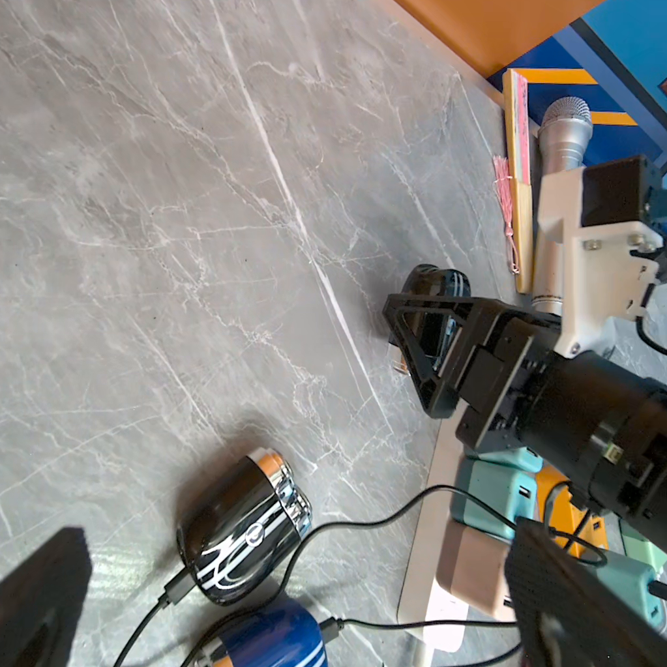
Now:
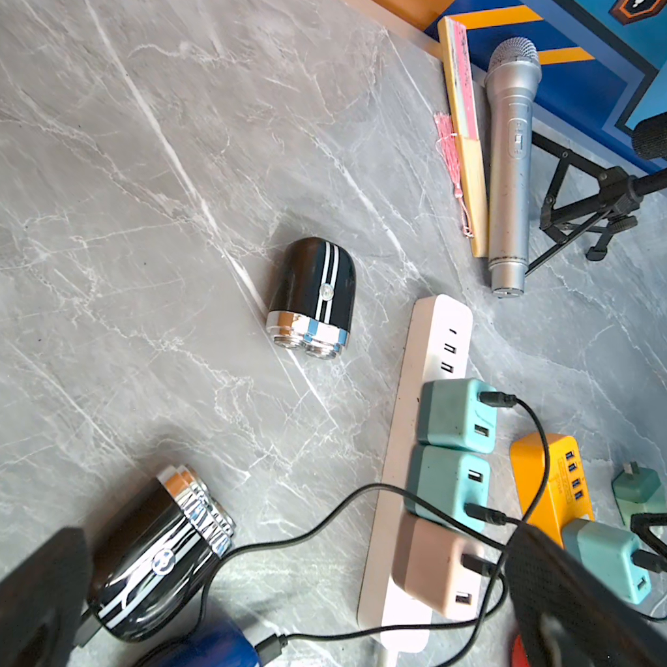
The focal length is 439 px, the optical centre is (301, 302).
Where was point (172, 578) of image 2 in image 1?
[260, 549]
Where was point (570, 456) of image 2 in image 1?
hidden
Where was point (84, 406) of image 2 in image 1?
[186, 383]
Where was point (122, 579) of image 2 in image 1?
[218, 546]
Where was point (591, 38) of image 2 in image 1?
[638, 106]
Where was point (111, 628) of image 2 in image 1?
[205, 590]
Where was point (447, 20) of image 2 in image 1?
[512, 72]
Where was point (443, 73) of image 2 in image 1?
[503, 120]
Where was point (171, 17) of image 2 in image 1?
[284, 40]
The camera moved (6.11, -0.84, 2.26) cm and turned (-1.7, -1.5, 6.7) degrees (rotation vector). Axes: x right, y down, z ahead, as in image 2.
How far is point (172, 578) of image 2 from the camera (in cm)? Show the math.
In image 1: (260, 549)
Lens distortion: small, but non-square pixels can throw off triangulation
Depth by eye ≈ 21.3 cm
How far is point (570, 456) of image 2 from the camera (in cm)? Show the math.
In image 1: hidden, so can't triangulate
Depth by eye ≈ 37.0 cm
